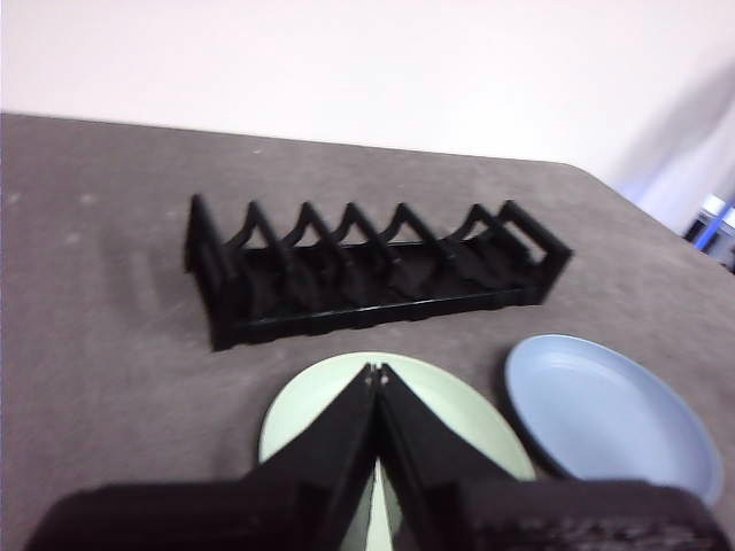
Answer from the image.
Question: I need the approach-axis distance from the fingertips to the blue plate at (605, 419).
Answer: 12.1 inches

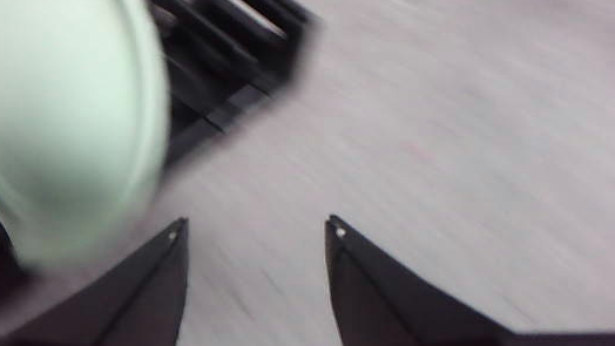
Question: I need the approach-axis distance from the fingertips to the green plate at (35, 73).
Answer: 6.9 inches

